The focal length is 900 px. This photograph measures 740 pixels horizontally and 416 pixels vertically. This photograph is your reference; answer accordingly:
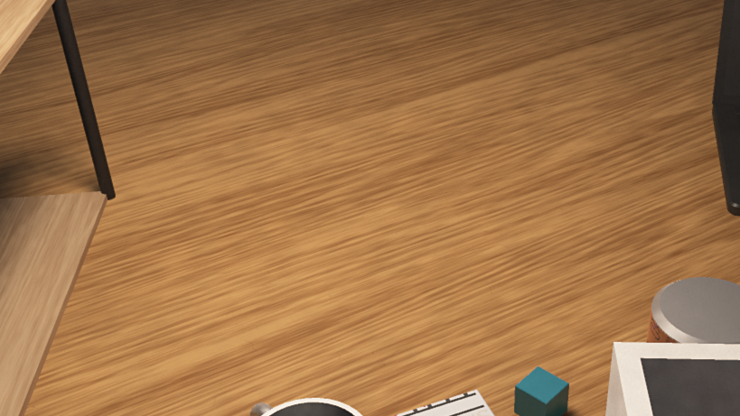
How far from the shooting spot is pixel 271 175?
2.942 feet

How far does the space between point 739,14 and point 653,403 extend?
62.6 centimetres

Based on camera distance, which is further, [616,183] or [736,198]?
[616,183]

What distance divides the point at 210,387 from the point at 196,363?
30 millimetres

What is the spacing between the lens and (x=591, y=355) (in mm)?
650

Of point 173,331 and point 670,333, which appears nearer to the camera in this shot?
point 670,333

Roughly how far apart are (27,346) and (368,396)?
268 millimetres

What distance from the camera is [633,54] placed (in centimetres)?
108.9

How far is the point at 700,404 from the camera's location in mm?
413

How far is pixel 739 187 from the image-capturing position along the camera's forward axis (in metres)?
0.803

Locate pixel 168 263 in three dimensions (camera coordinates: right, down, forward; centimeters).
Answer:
(-17.4, 4.8, 78.0)

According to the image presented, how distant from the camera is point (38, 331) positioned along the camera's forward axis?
0.702 m

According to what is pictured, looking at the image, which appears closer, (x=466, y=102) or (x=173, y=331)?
(x=173, y=331)

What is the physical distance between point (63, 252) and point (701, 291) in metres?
0.538

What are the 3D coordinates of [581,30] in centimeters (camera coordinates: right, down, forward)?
(27.5, -23.2, 116.3)

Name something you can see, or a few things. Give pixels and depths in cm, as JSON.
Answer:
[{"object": "cube", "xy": [541, 398], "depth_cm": 58.2}]

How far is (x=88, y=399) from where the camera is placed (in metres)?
0.645

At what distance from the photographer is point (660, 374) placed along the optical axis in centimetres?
40.5
